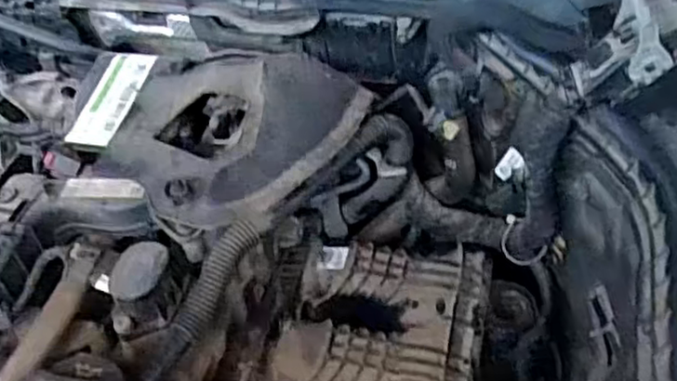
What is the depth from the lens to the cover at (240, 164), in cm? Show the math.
Edge pixels: (114, 135), (354, 133)
Real span across the line of sight ≈ 18.2 cm
Apparent span = √((354 − 114)² + (135 − 133)²) = 240 px
Focal length ≈ 700 px
Distance = focal length × real span / apparent span = 700 × 18.2 / 240 = 53.1 cm
